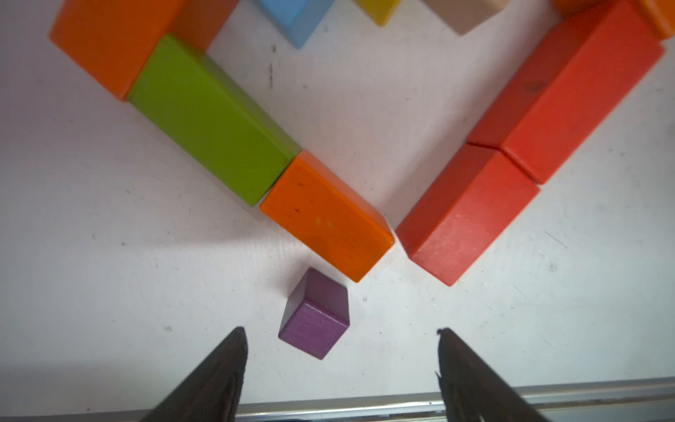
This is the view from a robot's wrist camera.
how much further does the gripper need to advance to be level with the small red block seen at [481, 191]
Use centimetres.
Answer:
3.6
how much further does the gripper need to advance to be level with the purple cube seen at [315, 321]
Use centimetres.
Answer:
2.4
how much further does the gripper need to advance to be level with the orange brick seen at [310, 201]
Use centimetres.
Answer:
3.2
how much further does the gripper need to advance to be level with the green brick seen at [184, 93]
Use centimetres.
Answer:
3.7
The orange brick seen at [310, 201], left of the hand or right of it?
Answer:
left
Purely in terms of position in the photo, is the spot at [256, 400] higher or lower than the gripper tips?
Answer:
lower
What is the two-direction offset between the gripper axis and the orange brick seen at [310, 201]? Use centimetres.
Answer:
1.3 to the left and 4.3 up
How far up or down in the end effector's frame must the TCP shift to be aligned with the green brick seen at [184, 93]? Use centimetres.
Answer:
8.4 up
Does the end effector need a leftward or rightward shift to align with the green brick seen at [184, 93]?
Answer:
left
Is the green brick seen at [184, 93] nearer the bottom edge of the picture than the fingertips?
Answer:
no
